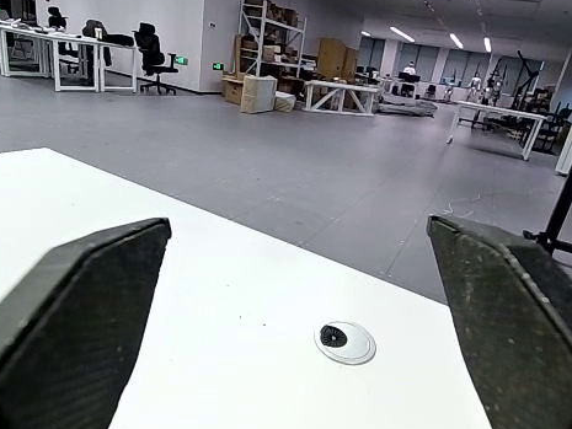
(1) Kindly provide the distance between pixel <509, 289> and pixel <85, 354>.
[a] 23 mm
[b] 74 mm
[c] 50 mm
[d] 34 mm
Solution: [b] 74 mm
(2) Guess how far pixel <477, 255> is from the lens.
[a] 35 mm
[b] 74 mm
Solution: [b] 74 mm
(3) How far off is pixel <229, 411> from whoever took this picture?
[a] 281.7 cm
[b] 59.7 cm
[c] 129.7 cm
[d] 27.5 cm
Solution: [d] 27.5 cm
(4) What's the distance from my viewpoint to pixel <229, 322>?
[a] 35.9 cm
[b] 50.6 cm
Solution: [a] 35.9 cm
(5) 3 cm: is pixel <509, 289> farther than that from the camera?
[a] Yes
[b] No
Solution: [a] Yes
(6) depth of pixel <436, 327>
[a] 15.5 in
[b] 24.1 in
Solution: [a] 15.5 in
